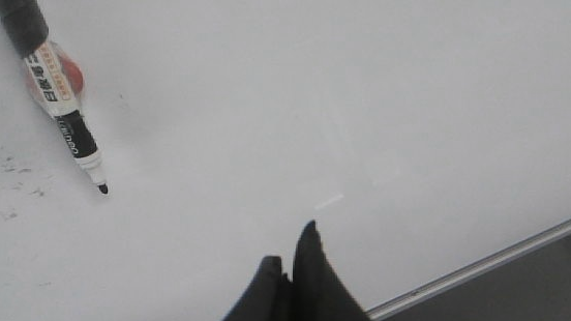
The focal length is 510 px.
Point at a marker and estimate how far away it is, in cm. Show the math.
Pixel: (53, 75)
Edge pixels: (29, 89), (74, 64)
Span in pixels = √((74 - 29)² + (89 - 64)²) = 51 px
Physical span ≈ 2.7 cm
Distance = focal length · physical span / span in pixels = 510 · 2.7 / 51 = 27.0 cm
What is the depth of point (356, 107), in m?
0.363
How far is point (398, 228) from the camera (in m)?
0.427
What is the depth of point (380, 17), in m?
0.339
